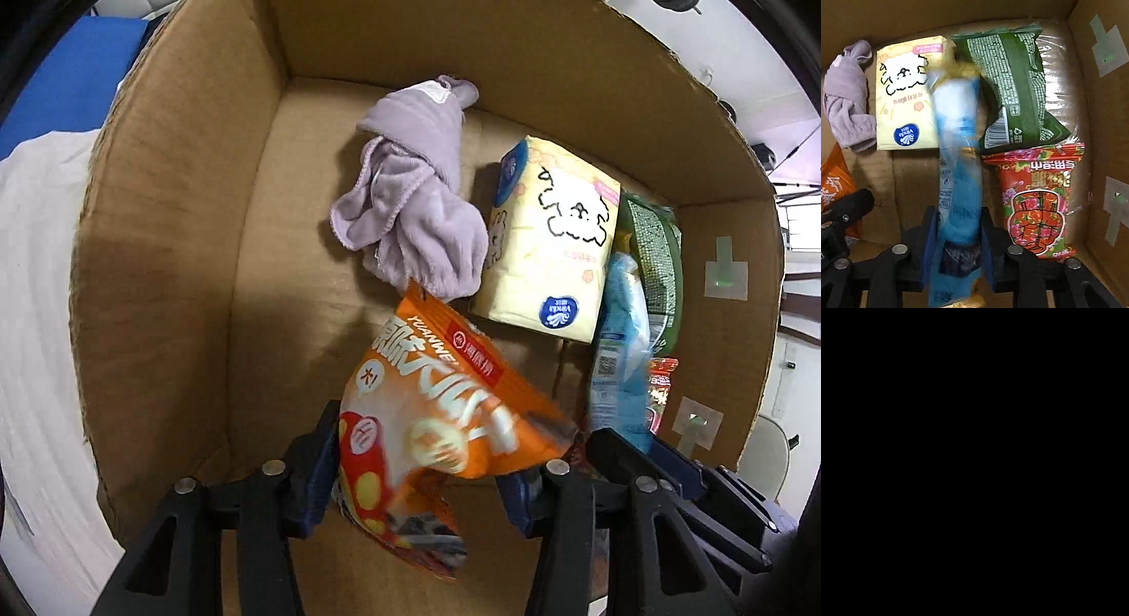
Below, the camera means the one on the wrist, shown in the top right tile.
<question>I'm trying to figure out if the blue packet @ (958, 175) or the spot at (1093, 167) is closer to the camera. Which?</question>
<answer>blue packet @ (958, 175)</answer>
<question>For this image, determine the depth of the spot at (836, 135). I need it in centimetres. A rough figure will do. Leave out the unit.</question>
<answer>12</answer>
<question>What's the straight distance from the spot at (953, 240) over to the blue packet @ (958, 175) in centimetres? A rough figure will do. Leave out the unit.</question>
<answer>4</answer>
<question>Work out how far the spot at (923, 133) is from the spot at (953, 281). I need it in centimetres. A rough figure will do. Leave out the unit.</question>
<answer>9</answer>
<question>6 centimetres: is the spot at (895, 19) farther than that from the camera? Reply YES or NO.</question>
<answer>YES</answer>
